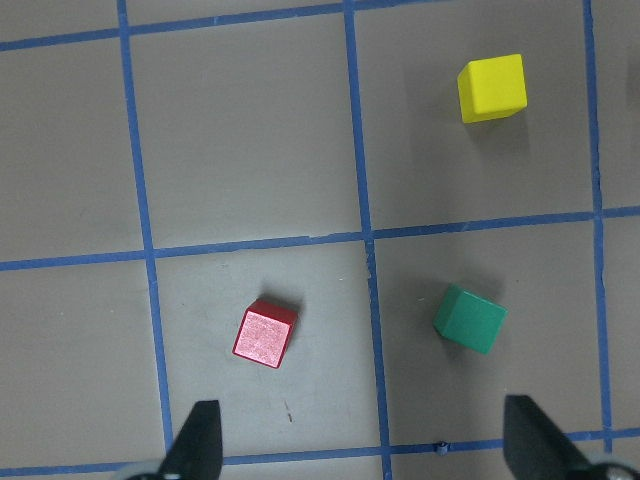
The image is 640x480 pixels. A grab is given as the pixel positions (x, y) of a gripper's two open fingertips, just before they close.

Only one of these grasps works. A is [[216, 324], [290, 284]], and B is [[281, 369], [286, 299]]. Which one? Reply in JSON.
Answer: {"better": "B", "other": "slips"}

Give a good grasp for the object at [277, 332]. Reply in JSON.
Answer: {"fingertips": [[234, 320], [299, 342]]}

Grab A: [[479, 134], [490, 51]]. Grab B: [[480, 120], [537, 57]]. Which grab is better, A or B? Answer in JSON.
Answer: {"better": "A", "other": "finger_hits_object"}

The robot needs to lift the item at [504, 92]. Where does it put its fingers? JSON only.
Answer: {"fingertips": [[471, 54], [502, 131]]}

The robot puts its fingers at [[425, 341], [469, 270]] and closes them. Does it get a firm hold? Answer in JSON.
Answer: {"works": true}

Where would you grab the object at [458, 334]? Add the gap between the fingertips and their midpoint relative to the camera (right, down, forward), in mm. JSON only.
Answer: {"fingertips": [[441, 346], [488, 282]], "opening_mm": 81, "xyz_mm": [145, 74, 473]}

